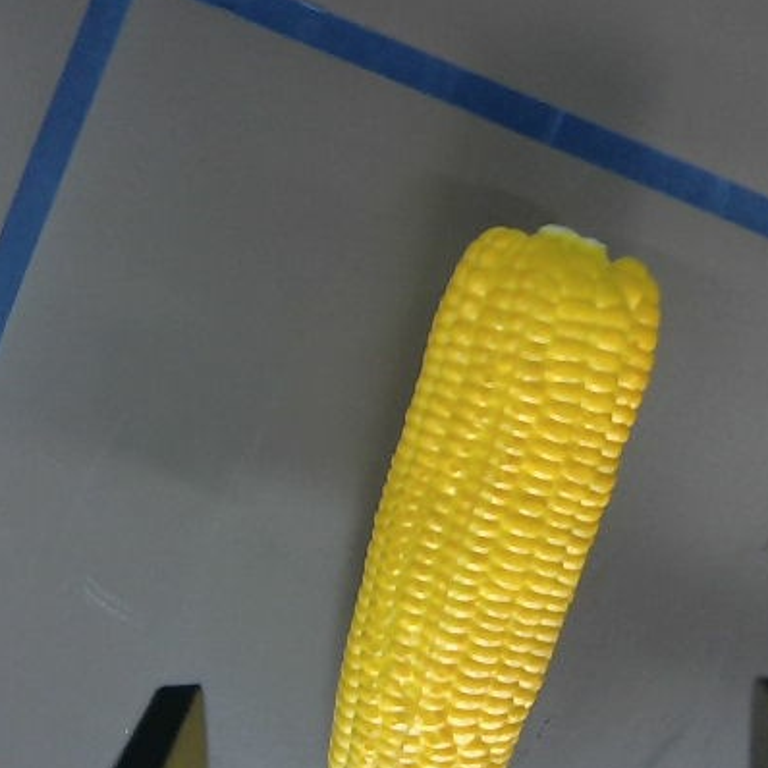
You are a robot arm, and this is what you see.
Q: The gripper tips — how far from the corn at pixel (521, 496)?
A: approximately 4.8 cm
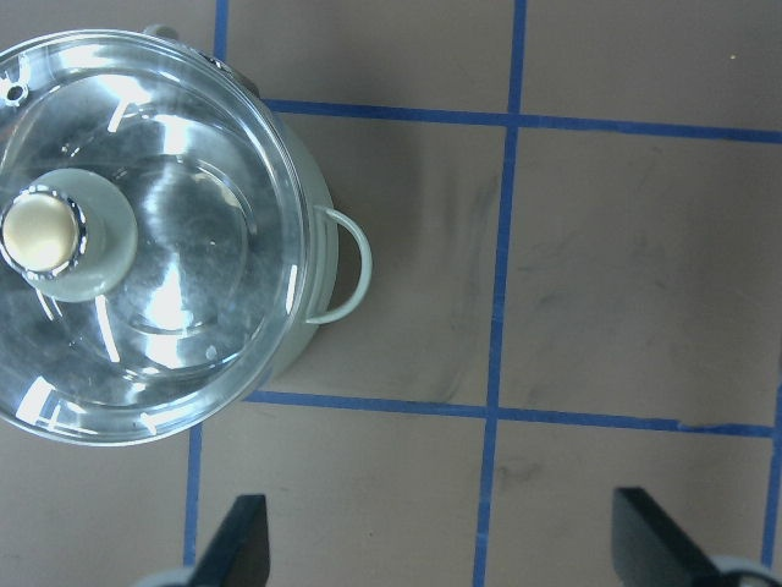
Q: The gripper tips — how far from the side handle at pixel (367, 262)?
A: approximately 21.3 cm
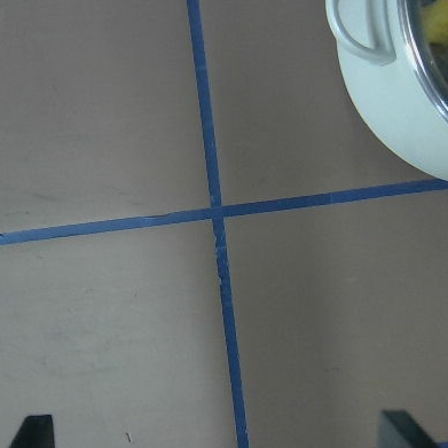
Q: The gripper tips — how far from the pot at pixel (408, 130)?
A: approximately 27.7 cm
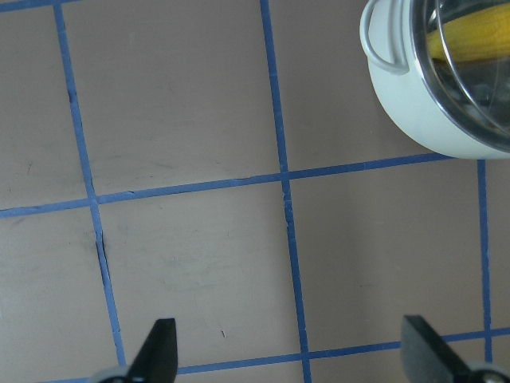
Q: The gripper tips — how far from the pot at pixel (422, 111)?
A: approximately 26.1 cm
